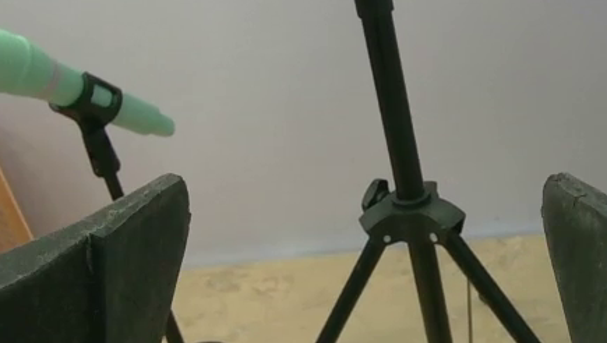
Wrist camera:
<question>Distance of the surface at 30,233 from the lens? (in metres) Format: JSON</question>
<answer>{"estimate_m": 0.890}</answer>
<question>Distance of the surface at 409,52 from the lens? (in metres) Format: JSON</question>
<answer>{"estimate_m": 0.728}</answer>
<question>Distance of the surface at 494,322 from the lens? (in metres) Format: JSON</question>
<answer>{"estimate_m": 0.644}</answer>
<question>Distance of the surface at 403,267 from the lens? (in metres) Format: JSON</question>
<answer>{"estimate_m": 0.773}</answer>
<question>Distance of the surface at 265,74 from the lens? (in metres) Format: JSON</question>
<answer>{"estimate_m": 0.786}</answer>
